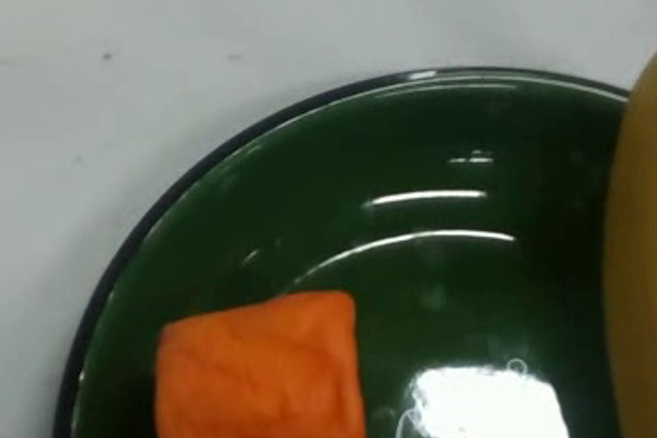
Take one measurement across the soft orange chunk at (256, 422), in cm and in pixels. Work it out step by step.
Real size ≈ 4.7 cm
Edges: (156, 428), (364, 416)
Size in the image = sqrt((364 - 156)^2 + (428 - 416)^2) = 208 px
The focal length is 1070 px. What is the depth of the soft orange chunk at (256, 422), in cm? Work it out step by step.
Depth = focal length * real size / size in the image = 1070 * 4.7 / 208 = 24.2 cm
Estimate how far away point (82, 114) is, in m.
0.335
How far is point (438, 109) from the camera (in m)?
0.301
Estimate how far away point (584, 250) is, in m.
0.307
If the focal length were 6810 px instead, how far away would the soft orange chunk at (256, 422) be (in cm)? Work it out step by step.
Depth = focal length * real size / size in the image = 6810 * 4.7 / 208 = 153.9 cm
